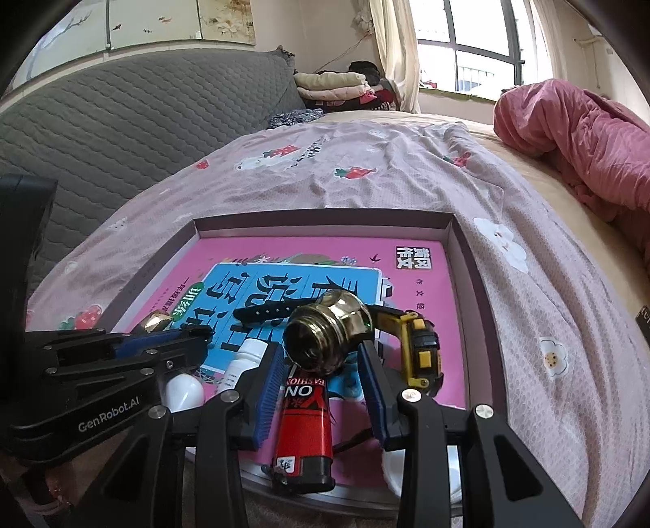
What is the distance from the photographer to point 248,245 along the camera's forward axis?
261 millimetres

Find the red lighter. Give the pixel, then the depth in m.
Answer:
[304, 418], 0.095 m

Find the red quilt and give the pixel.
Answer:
(577, 134)

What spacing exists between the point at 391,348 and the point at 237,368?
91 mm

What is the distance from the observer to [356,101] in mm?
1397

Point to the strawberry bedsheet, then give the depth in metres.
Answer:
(366, 179), 0.366 metres

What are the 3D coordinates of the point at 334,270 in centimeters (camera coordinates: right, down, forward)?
(1.0, -1.1, 21.0)

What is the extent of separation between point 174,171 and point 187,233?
0.63 metres

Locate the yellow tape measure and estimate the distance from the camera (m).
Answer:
[419,353], 0.096 m

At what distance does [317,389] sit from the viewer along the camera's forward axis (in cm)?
11.3

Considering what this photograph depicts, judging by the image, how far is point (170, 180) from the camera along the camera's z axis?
1.845 feet

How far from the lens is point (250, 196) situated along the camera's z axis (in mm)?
381

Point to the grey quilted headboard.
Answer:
(122,122)

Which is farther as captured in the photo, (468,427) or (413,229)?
(413,229)

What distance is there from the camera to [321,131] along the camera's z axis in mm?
675

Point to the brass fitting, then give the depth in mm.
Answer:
(327, 333), 108 mm

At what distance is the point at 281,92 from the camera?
1.19 metres

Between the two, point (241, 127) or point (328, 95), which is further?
point (328, 95)

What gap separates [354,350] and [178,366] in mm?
105

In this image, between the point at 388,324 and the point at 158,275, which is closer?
the point at 388,324

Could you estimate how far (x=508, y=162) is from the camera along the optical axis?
46.0 centimetres

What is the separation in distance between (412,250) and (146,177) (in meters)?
0.81

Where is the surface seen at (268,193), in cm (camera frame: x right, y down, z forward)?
(-8.8, -14.8, 37.9)
